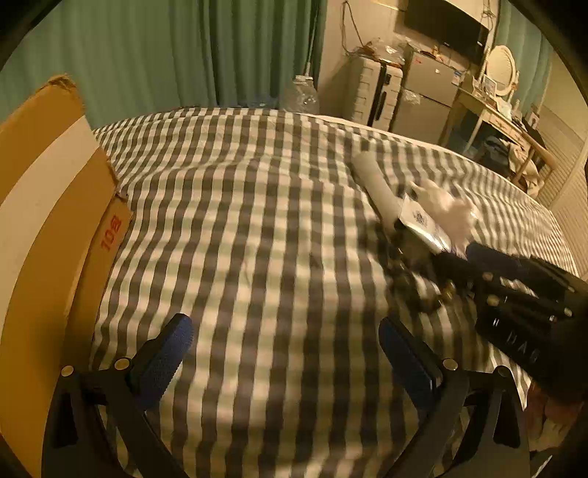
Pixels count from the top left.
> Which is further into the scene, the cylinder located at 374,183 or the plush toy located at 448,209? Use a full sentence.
Of the cylinder located at 374,183 and the plush toy located at 448,209, the more distant from the viewpoint is the cylinder.
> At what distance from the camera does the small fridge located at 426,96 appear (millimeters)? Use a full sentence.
The small fridge located at 426,96 lies at roughly 923 mm from the camera.
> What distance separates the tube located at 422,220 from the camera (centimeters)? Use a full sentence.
The tube located at 422,220 is at a depth of 13.6 cm.
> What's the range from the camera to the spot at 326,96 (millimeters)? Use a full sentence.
The spot at 326,96 sits 1359 mm from the camera.
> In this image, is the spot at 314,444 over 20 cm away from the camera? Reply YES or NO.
NO
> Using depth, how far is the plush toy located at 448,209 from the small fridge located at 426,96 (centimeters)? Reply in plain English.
Straight-line distance, the plush toy located at 448,209 to the small fridge located at 426,96: 138.2 cm.
